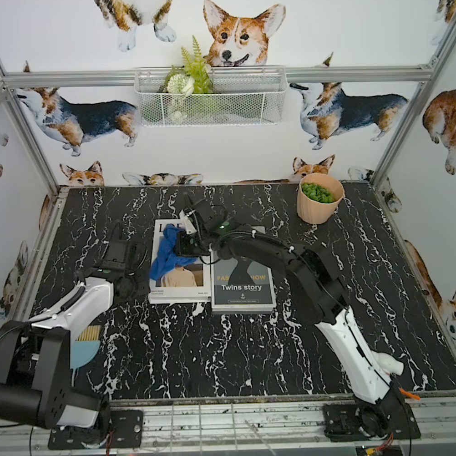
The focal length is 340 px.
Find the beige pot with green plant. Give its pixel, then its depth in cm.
(319, 195), 105.3 cm
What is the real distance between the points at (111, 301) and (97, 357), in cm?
30.7
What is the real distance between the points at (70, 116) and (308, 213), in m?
0.804
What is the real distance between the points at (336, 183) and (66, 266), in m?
0.882
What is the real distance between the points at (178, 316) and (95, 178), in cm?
62.2
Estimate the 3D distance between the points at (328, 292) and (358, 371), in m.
0.168
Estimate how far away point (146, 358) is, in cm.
85.9
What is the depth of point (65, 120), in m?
1.061
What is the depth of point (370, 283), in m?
0.987
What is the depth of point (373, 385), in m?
0.649
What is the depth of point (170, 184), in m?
1.268
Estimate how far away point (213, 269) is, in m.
0.972
